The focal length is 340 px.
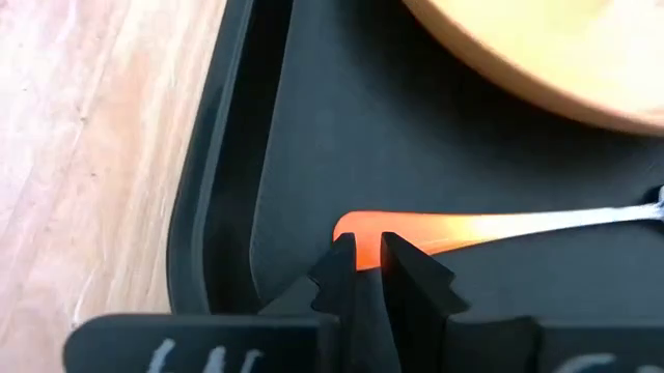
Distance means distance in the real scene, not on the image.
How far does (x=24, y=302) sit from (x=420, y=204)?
0.444ft

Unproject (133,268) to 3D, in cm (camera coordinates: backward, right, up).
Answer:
(-11.0, -6.6, -2.7)

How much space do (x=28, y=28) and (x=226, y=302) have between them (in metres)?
0.137

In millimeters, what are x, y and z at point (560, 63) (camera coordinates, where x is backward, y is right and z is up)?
(-151, 103, 56)

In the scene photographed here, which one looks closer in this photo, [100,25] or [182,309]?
[182,309]

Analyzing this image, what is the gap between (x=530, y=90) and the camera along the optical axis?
0.386ft

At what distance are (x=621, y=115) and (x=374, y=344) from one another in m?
0.114

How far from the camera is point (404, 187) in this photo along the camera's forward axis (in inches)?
5.12

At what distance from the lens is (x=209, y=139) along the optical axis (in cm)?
10.6

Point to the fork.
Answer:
(415, 237)

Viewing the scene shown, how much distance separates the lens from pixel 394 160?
0.133 metres

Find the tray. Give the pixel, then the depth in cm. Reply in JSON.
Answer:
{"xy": [223, 176], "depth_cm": 10.9}

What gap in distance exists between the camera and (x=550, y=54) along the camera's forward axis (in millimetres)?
152

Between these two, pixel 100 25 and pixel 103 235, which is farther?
pixel 100 25

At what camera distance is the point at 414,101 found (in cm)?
14.3

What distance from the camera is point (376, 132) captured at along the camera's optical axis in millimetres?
136

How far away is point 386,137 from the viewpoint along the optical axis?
13.6cm

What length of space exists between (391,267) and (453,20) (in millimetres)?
85
